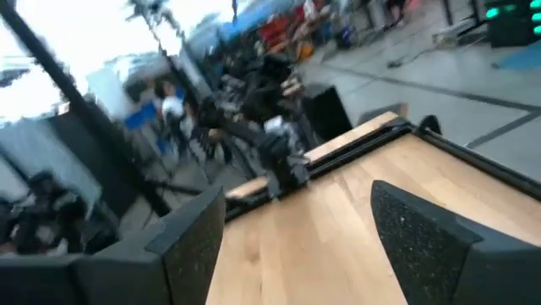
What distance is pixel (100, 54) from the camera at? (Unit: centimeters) 345.1 cm
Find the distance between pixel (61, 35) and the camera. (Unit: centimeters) 313.0 cm
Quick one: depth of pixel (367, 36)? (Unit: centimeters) 473.5 cm
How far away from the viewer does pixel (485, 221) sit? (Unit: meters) 0.441 m
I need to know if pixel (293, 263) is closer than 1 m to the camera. yes
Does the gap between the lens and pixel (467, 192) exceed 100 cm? no
